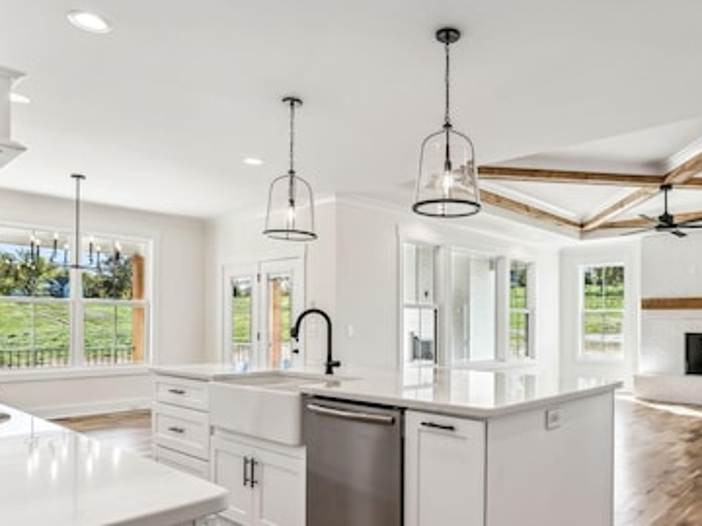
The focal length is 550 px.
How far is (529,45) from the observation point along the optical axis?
2.77 meters

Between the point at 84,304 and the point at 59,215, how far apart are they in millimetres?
1071

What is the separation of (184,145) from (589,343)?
719 centimetres

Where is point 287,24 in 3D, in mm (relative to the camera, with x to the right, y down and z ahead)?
(-268, -1093, 2757)

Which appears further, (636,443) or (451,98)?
(636,443)

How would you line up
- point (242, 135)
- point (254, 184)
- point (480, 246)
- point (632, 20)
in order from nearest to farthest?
point (632, 20)
point (242, 135)
point (254, 184)
point (480, 246)

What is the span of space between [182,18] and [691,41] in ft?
7.92

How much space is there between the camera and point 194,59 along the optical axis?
10.5 feet

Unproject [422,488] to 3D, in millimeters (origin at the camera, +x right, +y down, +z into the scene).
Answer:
(280, 875, 2045)

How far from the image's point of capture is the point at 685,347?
750cm

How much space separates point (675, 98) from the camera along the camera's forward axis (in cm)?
325

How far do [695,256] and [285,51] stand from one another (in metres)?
7.16

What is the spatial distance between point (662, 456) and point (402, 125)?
355 centimetres

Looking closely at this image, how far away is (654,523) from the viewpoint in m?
2.93

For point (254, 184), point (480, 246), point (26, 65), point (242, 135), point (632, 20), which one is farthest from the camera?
point (480, 246)

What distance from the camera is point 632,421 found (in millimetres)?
5896

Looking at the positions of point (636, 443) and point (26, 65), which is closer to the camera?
point (26, 65)

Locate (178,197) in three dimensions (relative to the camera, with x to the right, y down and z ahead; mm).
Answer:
(-1903, -705, 6744)

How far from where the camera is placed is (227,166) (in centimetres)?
532

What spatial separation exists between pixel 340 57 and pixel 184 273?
217 inches

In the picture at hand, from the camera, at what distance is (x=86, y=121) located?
4291mm

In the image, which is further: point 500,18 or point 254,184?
point 254,184

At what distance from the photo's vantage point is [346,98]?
360cm
